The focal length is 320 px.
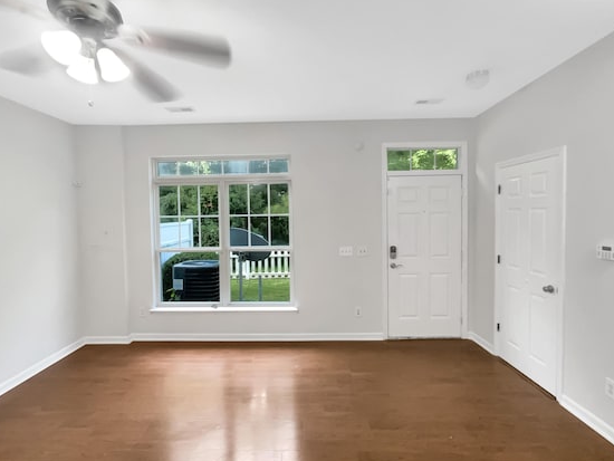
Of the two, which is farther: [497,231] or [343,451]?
[497,231]

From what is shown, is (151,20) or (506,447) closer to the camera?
(151,20)

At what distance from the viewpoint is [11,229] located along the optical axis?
2801 mm

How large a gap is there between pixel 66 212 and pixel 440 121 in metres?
4.48

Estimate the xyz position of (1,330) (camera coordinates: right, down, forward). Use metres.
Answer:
(-2.74, 0.90, 2.71)

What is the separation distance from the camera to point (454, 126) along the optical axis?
3.80 meters

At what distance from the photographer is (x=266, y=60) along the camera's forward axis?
222cm

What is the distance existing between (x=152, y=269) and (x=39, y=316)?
1.16m

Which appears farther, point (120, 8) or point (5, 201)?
point (5, 201)

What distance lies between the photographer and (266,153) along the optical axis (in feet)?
12.5

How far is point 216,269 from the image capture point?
4004mm

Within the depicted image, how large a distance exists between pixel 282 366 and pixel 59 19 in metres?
3.09

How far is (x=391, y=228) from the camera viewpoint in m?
3.83

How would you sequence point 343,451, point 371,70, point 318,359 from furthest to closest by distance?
point 318,359 → point 371,70 → point 343,451

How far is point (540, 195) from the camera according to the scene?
9.19 feet

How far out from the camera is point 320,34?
192cm

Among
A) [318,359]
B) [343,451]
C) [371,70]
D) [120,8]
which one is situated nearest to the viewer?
[120,8]

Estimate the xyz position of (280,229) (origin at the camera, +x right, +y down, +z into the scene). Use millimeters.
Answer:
(-339, -17, 3943)

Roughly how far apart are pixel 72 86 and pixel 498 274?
4.40m

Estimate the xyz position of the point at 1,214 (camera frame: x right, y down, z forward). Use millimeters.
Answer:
(-2747, -141, 2696)

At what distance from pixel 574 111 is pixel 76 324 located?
5287mm

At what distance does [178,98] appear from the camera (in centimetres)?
290

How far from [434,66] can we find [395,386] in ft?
8.75
